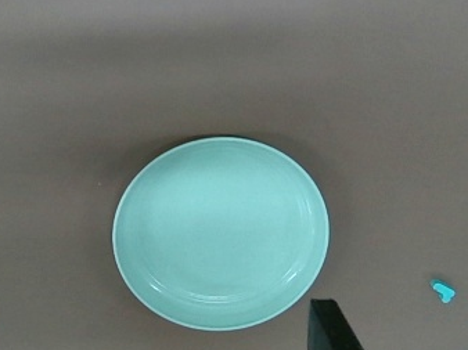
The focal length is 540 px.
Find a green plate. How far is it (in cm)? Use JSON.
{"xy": [223, 220], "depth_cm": 50.7}
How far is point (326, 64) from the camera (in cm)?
47.2
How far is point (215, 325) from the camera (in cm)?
51.5
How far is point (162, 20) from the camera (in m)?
0.459
